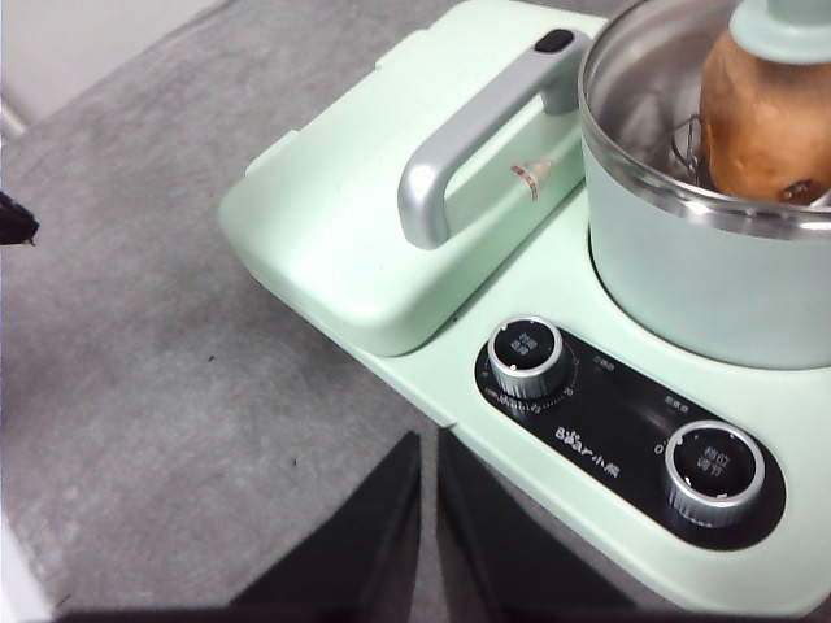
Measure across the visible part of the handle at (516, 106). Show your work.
True size ≈ 13.4 cm
Opposite edges: (402, 225), (585, 36)
Size in pixels = √((585 − 402)² + (225 − 36)²) = 263 px
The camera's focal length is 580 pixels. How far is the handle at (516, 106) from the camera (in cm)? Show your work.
Distance from the camera = focal length × true size / size in pixels = 580 × 13.4 / 263 = 29.6 cm
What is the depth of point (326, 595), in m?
0.07
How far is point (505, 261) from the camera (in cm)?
31.3
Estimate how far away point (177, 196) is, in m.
0.54
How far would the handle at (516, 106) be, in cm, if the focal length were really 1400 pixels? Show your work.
Distance from the camera = focal length × true size / size in pixels = 1400 × 13.4 / 263 = 71.3 cm
